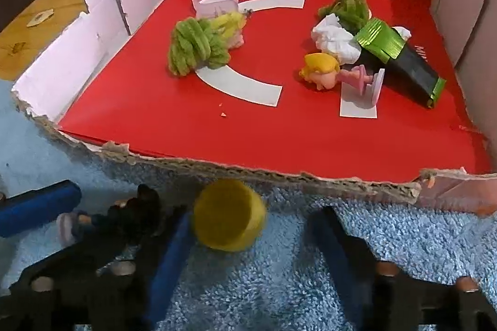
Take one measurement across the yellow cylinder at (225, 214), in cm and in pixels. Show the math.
True span ~ 2.9 cm
Endpoints: (193, 209), (265, 221)
Span in pixels = sqrt((265 - 193)**2 + (221 - 209)**2) = 73 px
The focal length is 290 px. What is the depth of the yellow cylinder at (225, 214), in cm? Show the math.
Depth = focal length * true span / span in pixels = 290 * 2.9 / 73 = 11.5 cm
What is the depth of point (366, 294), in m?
0.066
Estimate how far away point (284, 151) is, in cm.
13.6
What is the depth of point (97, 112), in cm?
16.5
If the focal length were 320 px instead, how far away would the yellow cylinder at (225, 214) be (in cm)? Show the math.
Depth = focal length * true span / span in pixels = 320 * 2.9 / 73 = 12.7 cm
